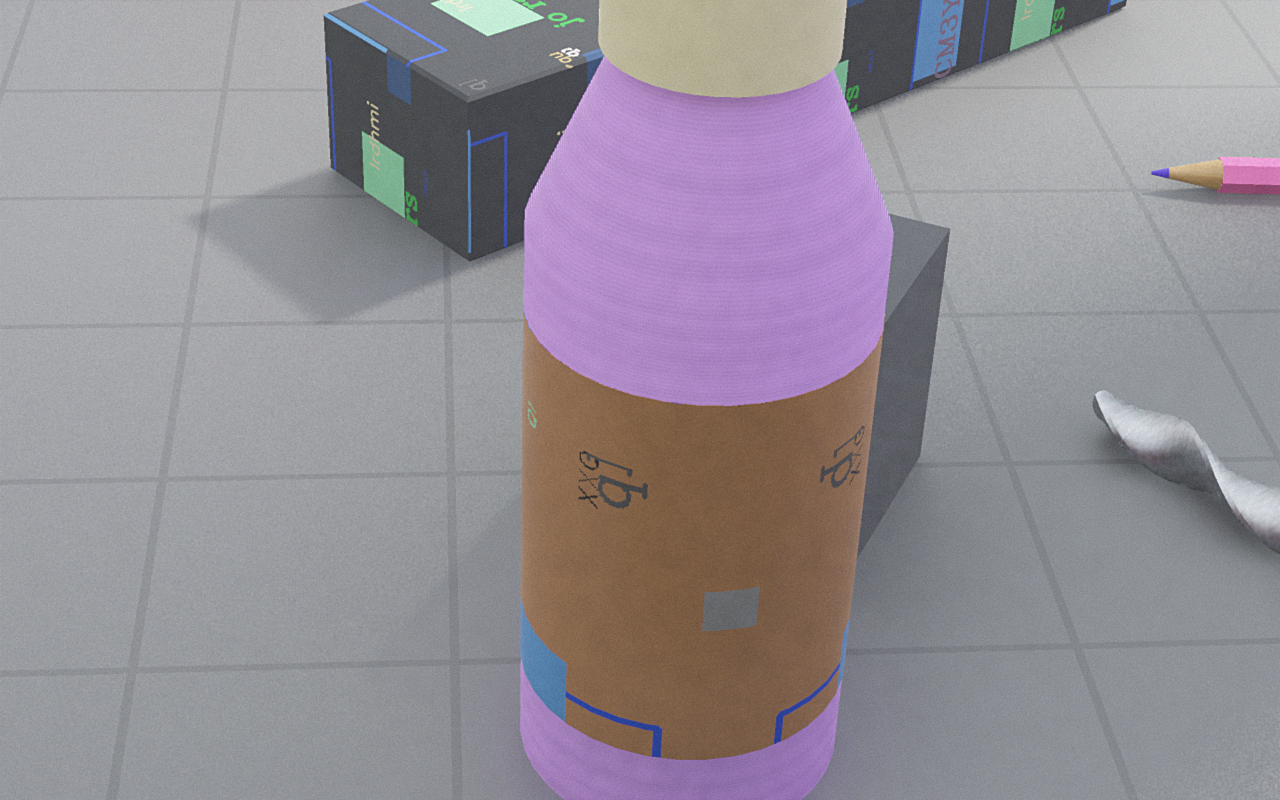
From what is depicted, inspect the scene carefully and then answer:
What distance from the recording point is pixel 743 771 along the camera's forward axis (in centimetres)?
31.2

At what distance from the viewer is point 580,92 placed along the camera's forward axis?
44.4 centimetres

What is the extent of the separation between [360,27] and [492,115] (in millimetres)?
39

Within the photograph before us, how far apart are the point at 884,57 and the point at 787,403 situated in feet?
0.795

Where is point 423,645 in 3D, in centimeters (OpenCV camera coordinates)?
(-3.4, 3.9, 35.0)

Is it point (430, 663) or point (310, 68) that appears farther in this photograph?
point (310, 68)

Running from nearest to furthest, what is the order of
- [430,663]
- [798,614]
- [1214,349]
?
[798,614]
[430,663]
[1214,349]

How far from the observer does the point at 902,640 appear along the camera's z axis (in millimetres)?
355

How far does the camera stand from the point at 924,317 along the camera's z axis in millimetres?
370

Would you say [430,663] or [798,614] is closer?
[798,614]

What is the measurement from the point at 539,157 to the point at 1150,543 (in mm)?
145

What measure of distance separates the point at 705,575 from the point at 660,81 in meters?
0.067

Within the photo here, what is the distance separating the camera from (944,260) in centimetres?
37.3

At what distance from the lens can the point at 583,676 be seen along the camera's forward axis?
1.006 ft

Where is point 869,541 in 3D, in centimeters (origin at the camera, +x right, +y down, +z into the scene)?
(3.9, 2.4, 37.6)

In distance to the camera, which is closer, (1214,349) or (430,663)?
(430,663)

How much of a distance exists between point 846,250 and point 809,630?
0.191 feet

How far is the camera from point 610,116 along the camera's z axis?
270 millimetres

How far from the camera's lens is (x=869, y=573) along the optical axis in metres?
0.369

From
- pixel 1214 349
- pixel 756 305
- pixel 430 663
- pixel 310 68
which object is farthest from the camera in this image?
pixel 310 68

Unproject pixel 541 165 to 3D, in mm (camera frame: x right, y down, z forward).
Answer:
(-20, -47, 446)

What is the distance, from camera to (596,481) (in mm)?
287
